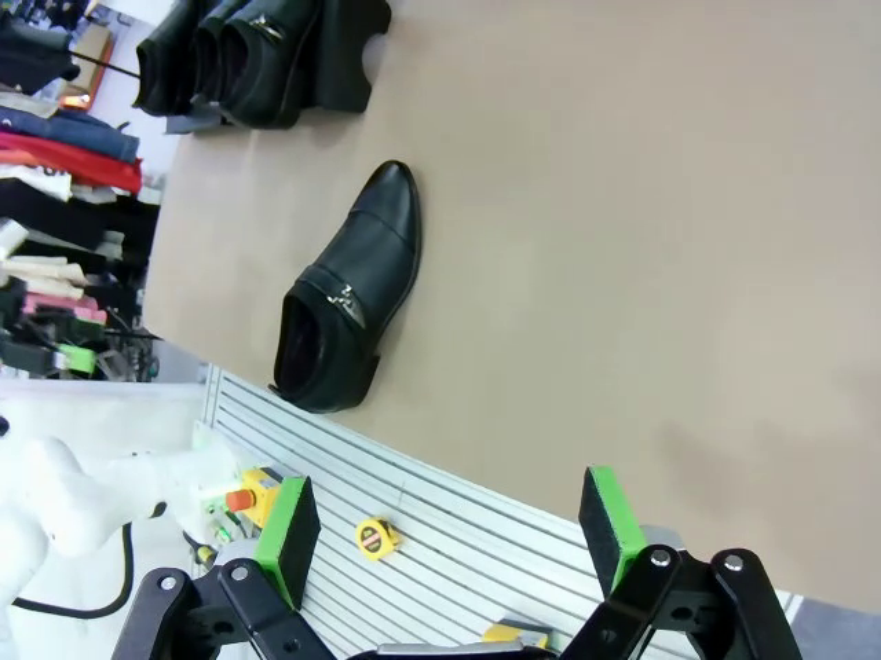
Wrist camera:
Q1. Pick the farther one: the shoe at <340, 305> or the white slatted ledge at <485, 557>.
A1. the white slatted ledge

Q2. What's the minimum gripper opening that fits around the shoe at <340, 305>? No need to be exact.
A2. roughly 10 centimeters

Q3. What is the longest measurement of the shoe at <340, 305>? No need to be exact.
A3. roughly 27 centimeters

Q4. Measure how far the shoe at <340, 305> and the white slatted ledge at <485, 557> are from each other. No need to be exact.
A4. roughly 37 centimeters

